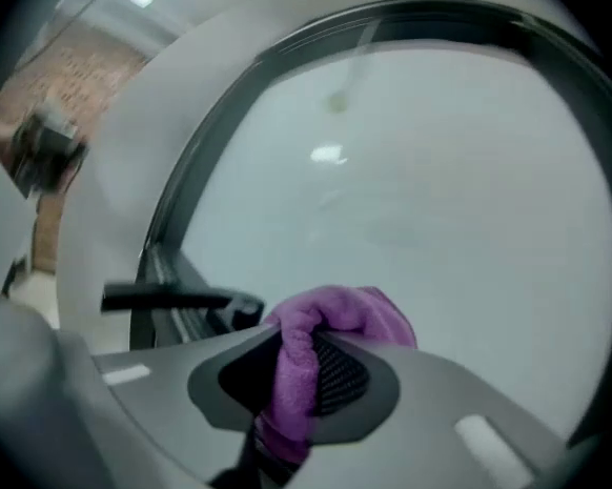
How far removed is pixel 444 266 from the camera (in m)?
0.122

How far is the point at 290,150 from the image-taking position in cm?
25.7

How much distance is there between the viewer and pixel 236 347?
0.205 feet

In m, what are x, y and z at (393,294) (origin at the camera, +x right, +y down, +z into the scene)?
(0.084, 0.048, 0.137)

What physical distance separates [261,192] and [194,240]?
231mm

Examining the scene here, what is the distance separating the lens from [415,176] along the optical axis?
0.153 metres

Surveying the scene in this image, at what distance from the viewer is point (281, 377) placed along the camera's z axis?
0.077m

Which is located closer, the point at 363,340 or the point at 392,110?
the point at 363,340

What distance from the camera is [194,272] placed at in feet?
0.975

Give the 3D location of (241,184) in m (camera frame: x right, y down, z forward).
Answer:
(-0.133, -0.125, 0.303)

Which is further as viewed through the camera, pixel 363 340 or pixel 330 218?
pixel 330 218

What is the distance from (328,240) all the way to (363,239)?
0.040 meters

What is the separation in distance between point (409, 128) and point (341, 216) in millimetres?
158

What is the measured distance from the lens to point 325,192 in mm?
202

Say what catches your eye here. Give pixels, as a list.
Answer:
- dark bar (169, 299)

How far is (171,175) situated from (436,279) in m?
0.611

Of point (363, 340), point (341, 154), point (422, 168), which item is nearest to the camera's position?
point (363, 340)

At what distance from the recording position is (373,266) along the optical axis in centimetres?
15.3
